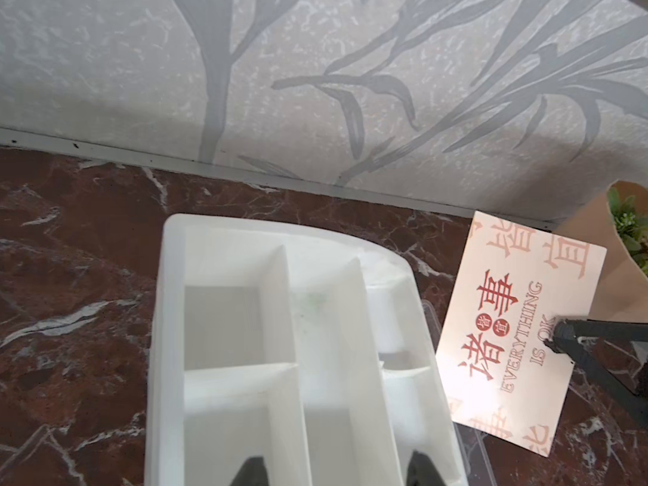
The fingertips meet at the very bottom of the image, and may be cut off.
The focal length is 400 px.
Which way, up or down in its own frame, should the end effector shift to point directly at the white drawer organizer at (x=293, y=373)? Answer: In the gripper's frame, the vertical direction toward the white drawer organizer at (x=293, y=373) is down.
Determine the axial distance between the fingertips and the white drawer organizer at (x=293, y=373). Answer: The white drawer organizer at (x=293, y=373) is 8.4 cm ahead.
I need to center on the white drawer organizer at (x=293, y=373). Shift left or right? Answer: Looks like left.
